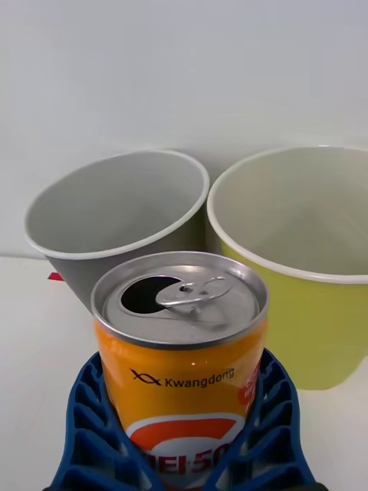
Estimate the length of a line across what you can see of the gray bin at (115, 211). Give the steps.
Actual size ≈ 18.1 cm
Edges: (47, 258), (208, 175)
Size in pixels = √((208 - 47)² + (258 - 175)²) = 181 px
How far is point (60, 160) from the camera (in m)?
0.449
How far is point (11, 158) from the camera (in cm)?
47.0
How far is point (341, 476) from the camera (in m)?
0.297
